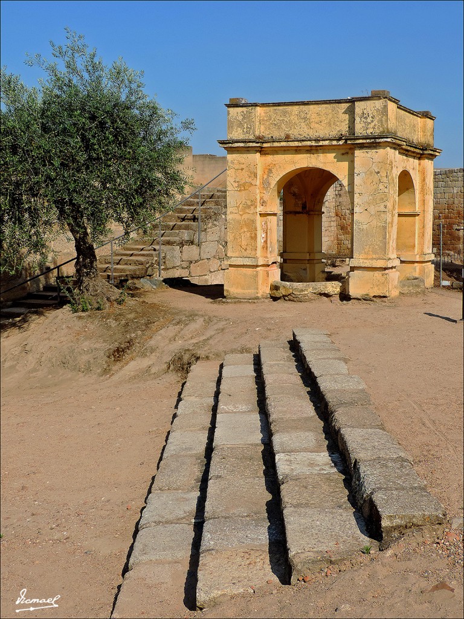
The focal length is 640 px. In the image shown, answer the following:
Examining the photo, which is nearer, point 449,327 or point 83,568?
point 83,568

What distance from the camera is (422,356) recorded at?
8602 millimetres

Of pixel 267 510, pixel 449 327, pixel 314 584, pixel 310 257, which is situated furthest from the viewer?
pixel 310 257

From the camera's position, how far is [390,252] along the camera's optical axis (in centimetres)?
1239

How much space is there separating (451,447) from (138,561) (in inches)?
112

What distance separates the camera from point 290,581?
3.72 meters

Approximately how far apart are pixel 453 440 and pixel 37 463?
4.56 metres

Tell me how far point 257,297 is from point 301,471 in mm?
8091

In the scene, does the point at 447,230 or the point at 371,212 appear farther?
the point at 447,230

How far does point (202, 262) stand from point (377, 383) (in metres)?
10.6

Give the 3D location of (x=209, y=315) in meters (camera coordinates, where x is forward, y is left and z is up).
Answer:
(11.80, 0.42, -0.12)

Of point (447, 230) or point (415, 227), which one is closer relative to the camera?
point (415, 227)

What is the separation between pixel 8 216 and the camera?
38.3ft

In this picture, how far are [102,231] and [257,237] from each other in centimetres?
314

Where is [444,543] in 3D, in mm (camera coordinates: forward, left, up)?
(3725, -1244, -1368)

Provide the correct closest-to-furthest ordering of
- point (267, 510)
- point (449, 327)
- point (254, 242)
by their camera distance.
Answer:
1. point (267, 510)
2. point (449, 327)
3. point (254, 242)

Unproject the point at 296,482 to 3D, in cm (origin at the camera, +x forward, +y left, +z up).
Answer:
(479, -49, -130)

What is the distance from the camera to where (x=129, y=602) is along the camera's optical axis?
13.2 feet

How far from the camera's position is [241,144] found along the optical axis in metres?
12.7

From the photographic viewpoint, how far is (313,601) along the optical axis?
136 inches

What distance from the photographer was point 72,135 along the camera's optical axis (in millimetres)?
11398

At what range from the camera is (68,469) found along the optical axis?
23.0ft

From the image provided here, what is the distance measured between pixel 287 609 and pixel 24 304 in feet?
41.7
